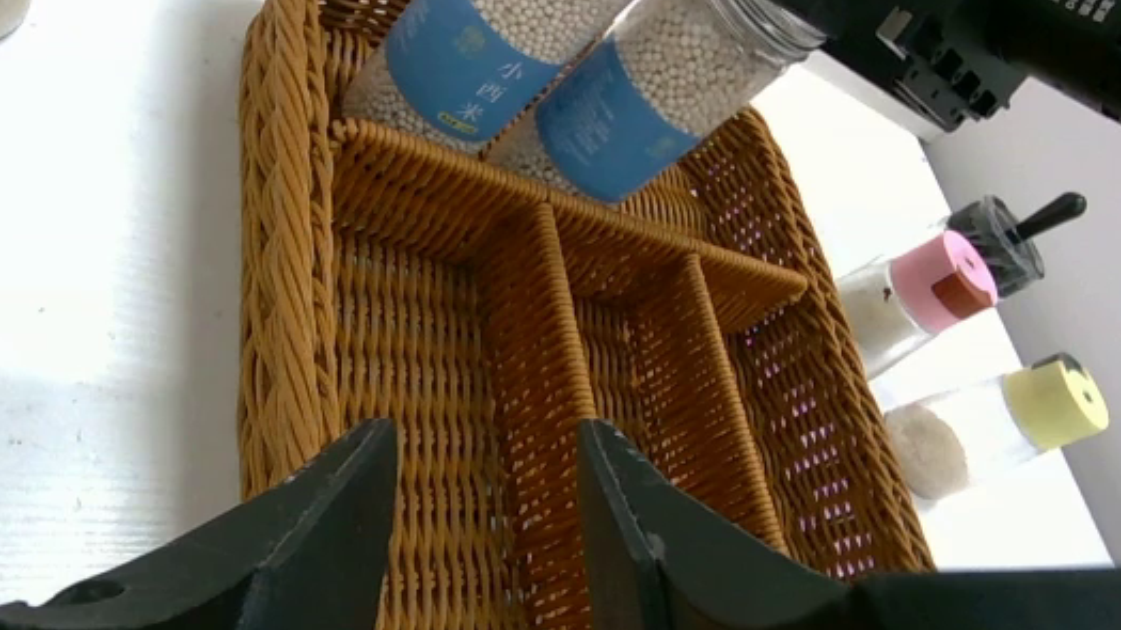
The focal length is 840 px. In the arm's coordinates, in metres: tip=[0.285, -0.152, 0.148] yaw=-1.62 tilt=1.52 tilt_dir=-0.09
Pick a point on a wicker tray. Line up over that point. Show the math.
Wicker tray: pixel (455, 300)
Where the gripper would land: (221, 623)
Error right in the image ~ 0.065 m
Error up in the image ~ 0.142 m
Image right, in the arm's axes = (cos(yaw), sin(yaw)) = (cos(-1.62), sin(-1.62)) = (-0.049, -0.999)
Image up, in the arm's axes = (-sin(yaw), cos(yaw)) = (0.999, -0.049)
Move = error right * image right + error up * image up = 0.065 * (-0.049, -0.999) + 0.142 * (0.999, -0.049) = (0.139, -0.072) m
Goal = tip + move = (0.285, -0.152) + (0.139, -0.072) = (0.424, -0.224) m
Distance to move = sqrt(0.139**2 + (-0.072)**2) = 0.157 m
Lined up before moving (within 0.02 m)? 0.157 >= 0.02, so no
